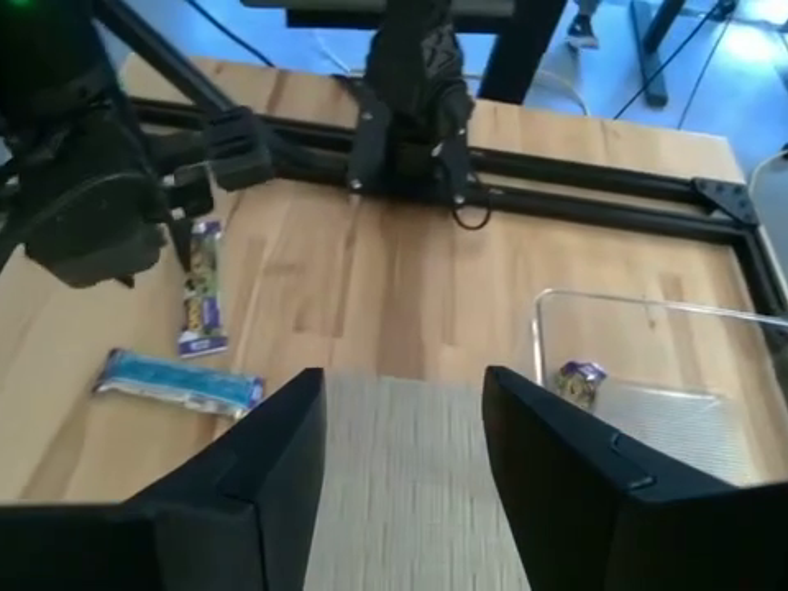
Poking the Chewy bar located at (202,288) so it moves toward the image's vertical centre line: right or left side?
left

From which side should air be blown at the blue bar located at (176,381) to move it toward the photo's middle, left or right?
left

